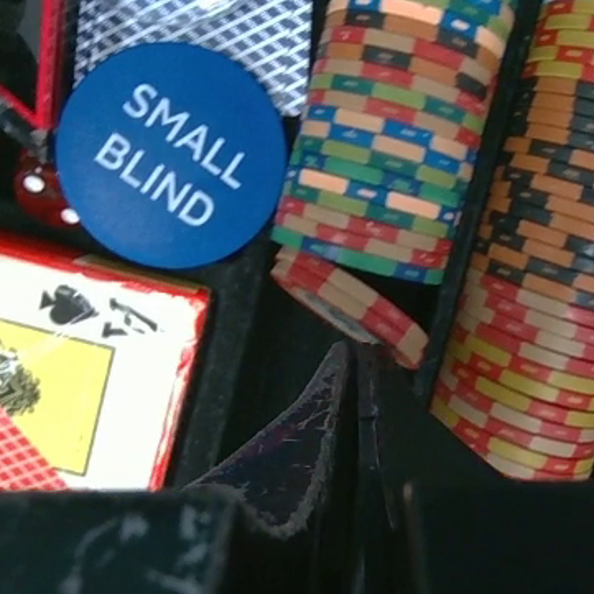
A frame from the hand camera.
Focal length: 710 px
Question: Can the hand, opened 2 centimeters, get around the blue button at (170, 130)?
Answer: no

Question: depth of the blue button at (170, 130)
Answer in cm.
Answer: About 15.2 centimeters.

